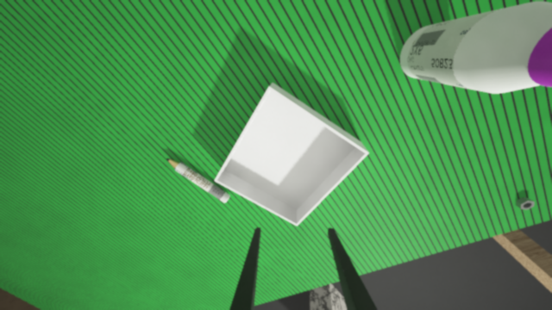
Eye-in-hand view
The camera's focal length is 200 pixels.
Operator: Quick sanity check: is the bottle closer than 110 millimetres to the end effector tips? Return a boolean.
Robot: False
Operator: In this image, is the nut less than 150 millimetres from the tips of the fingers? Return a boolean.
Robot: False
